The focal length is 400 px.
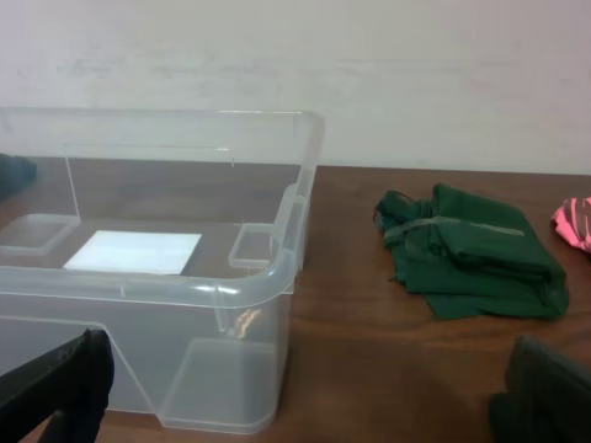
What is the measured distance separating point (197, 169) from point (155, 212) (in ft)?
0.268

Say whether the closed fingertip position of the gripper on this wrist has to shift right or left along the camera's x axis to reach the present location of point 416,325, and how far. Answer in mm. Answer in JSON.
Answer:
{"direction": "right", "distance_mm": 98}

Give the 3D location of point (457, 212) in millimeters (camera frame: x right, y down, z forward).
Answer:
(170, -10, 413)

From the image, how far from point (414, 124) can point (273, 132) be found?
0.270m

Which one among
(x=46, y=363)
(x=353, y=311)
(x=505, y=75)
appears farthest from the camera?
(x=505, y=75)

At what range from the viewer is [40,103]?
0.635 metres

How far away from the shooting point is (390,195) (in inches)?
17.78

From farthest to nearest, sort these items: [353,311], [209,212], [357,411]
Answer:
[209,212] → [353,311] → [357,411]

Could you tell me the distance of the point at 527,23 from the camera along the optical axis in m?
0.492

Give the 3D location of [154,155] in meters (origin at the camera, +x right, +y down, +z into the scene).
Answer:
(-0.145, -0.068, 0.417)

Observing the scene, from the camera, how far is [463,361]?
0.298m

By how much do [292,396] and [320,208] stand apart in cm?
27.2

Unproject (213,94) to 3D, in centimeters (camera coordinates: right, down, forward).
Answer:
(-11.9, -18.6, 58.5)

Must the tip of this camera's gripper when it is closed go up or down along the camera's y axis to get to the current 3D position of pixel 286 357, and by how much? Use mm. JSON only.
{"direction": "down", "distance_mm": 68}

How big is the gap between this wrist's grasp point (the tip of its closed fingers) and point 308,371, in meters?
0.215

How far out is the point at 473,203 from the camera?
426 mm

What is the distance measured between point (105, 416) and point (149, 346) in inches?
4.08

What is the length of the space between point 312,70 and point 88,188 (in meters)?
0.323

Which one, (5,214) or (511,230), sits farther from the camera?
(5,214)

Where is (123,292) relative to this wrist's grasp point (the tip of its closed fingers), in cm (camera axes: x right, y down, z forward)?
(-7.9, -0.3, 8.4)

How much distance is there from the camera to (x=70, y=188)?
0.461m

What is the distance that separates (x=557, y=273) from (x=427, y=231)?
0.117 metres

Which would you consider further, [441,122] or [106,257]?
[441,122]

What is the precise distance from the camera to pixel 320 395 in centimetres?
27.8

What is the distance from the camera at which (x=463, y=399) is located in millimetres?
271

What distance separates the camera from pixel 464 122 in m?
0.565

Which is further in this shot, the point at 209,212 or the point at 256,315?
the point at 209,212
